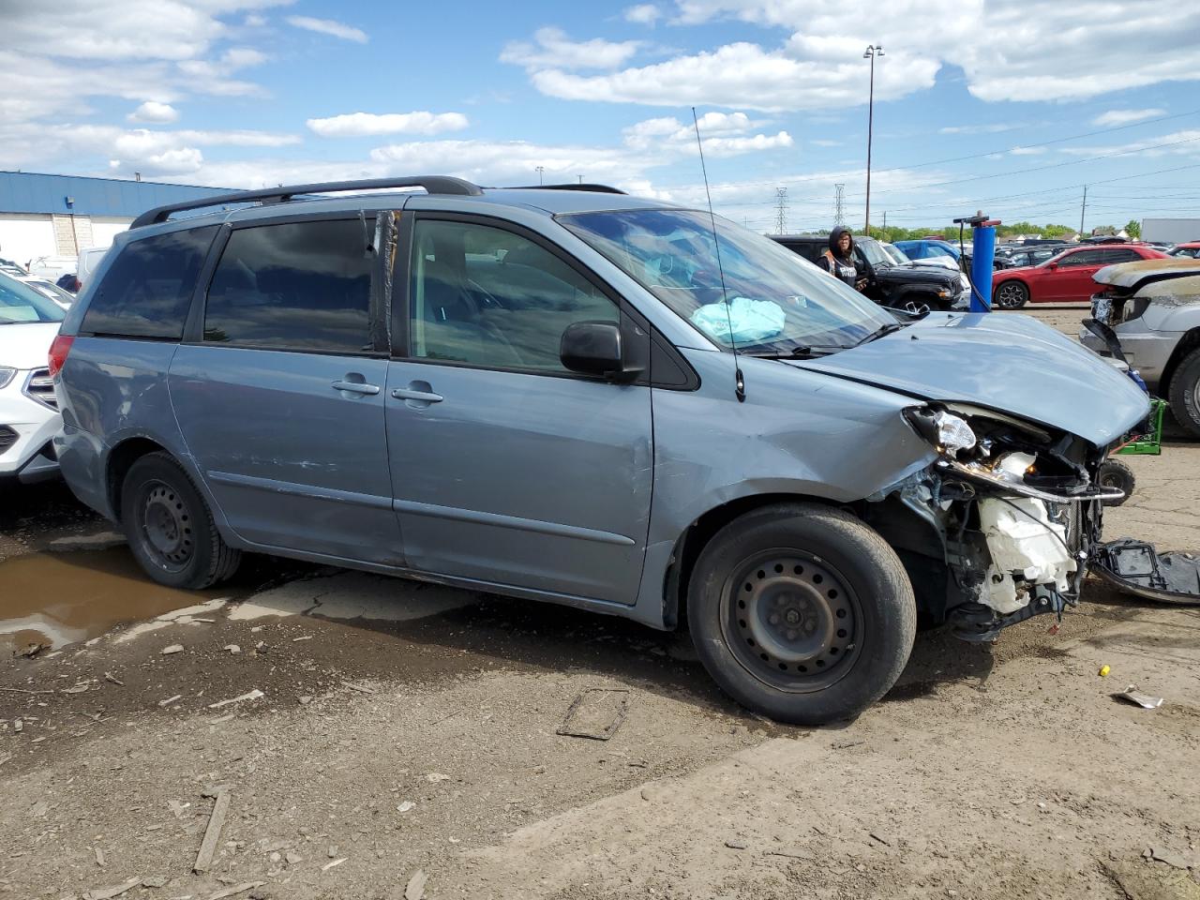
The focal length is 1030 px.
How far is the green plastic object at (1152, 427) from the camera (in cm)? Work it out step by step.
Edge pixels: (1164, 401), (1126, 455)
Actual size: about 35.3 cm
Size in the image = sqrt((1164 - 1126)^2 + (455 - 401)^2) = 66 px
Depth = focal length * actual size / size in the image = 1030 * 35.3 / 66 = 550.9 cm
